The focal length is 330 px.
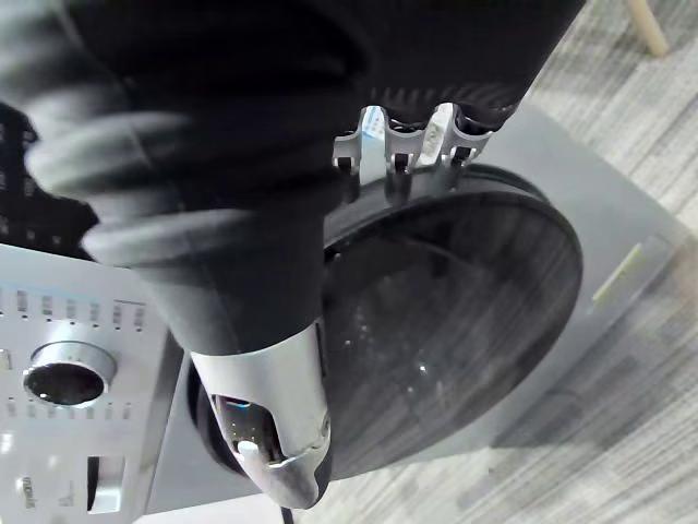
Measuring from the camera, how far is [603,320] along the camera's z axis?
483 mm

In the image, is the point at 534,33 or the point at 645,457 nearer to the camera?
the point at 534,33

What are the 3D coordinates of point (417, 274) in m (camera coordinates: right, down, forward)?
(0.062, 0.000, 0.263)

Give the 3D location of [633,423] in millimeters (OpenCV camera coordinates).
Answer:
(459, 234, 508)

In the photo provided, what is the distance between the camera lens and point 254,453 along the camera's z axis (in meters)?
0.068

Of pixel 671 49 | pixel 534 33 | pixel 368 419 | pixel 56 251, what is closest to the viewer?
pixel 534 33

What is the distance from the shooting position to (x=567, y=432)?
1.925 ft

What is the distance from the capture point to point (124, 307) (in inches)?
8.69

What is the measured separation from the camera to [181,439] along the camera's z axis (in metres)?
0.307

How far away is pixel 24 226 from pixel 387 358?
279mm

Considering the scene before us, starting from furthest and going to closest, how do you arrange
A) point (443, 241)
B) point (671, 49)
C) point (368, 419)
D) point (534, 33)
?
point (671, 49), point (368, 419), point (443, 241), point (534, 33)

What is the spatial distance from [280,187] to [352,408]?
13.05 inches

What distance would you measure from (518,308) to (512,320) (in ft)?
0.055

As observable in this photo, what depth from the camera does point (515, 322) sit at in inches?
14.25

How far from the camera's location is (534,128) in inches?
10.29

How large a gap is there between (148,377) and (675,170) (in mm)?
742

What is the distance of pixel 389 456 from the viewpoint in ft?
1.453

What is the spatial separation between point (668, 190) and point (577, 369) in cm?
31.5

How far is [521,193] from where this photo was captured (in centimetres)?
25.4

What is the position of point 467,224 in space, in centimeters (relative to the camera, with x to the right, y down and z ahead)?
(9.6, -3.8, 24.9)

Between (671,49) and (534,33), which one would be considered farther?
(671,49)

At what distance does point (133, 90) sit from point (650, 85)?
0.776 metres
